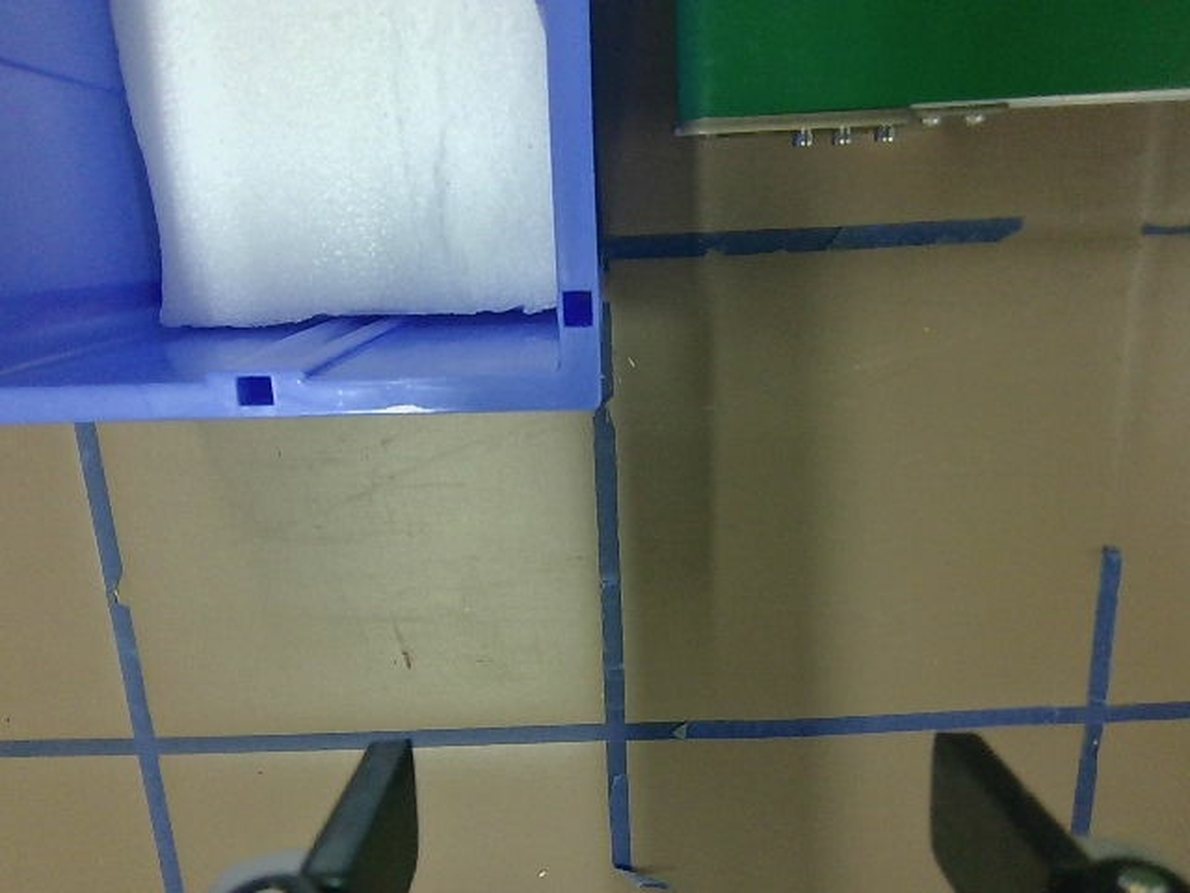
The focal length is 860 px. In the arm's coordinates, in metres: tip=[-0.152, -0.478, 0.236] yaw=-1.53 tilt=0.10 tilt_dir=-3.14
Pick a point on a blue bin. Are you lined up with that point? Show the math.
Blue bin: pixel (88, 354)
Spot straight below the gripper: (631, 462)
Offset right in the picture ≈ -0.195 m
Offset up in the picture ≈ 0.063 m
Picture right, in the arm's axes = (cos(yaw), sin(yaw)) = (cos(-1.53), sin(-1.53)) = (0.041, -0.999)
Picture up, in the arm's axes = (-sin(yaw), cos(yaw)) = (0.999, 0.041)
Move = offset right × picture right + offset up × picture up = -0.195 × (0.041, -0.999) + 0.063 × (0.999, 0.041) = (0.055, 0.197) m
Target = tip + move = (-0.152, -0.478) + (0.055, 0.197) = (-0.097, -0.281) m
Distance to move = √(0.055² + 0.197²) = 0.205 m
Lined up (within 0.02 m)? 0.205 ≥ 0.02, so no
